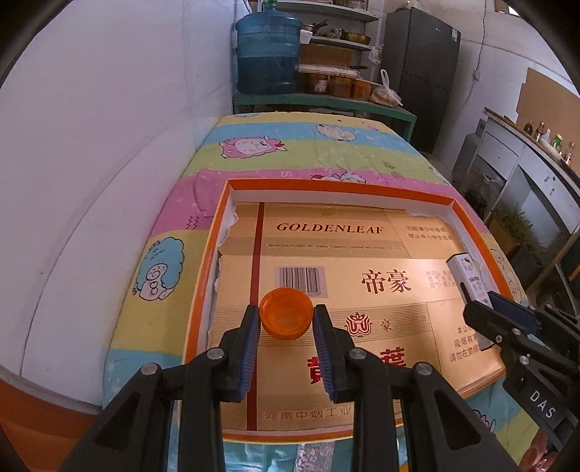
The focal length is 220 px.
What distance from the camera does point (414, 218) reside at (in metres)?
0.248

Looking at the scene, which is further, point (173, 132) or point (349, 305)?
point (173, 132)

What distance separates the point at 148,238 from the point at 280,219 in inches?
6.21

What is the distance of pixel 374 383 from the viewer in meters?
0.056

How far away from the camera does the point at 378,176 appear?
1.034 feet

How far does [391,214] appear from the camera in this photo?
248 mm

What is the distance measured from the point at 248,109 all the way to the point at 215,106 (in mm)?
361

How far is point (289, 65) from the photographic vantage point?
664 mm

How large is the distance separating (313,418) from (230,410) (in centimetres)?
5.4

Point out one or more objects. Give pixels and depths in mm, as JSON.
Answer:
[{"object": "orange cap", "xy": [286, 319], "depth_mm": 114}, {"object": "cardboard liner", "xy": [362, 261], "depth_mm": 192}, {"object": "orange-rimmed tray", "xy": [203, 286], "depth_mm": 148}]

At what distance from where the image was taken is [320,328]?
0.093 meters

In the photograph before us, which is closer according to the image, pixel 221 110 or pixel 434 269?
pixel 434 269

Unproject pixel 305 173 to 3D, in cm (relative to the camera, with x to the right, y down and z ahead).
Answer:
(2.7, -11.4, 30.3)

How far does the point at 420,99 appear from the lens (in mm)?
1334

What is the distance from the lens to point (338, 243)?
209 millimetres

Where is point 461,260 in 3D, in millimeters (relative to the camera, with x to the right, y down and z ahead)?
(135, 5, 133)

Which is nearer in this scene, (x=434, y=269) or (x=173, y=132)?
(x=434, y=269)

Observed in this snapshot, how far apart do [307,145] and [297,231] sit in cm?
24.2
